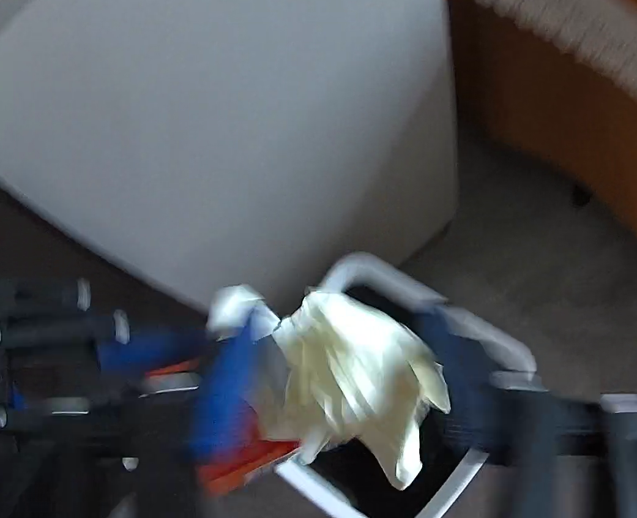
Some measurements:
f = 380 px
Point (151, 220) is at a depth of 0.24 m.
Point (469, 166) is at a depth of 0.67 m.
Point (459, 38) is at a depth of 0.41 m.
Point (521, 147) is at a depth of 0.51 m.
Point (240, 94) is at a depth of 0.21 m.
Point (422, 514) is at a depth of 0.25 m.
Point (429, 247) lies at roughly 0.64 m from the camera.
